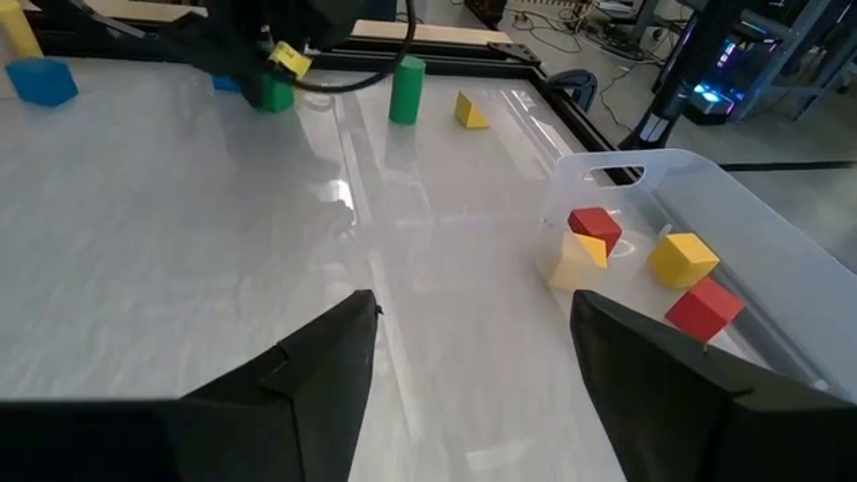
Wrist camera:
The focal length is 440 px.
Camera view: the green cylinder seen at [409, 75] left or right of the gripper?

left

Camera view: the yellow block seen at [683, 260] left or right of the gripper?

right

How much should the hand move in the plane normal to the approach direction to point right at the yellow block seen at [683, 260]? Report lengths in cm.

18.1cm right, then 7.2cm down

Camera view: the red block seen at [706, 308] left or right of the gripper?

right

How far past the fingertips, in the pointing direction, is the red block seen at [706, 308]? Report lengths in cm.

15.9cm

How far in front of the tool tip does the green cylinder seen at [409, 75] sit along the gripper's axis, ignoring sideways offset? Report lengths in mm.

367mm

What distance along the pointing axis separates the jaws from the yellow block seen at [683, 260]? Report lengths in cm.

20.5cm

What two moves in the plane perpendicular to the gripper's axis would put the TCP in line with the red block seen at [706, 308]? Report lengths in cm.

17.5cm right, then 8.8cm down

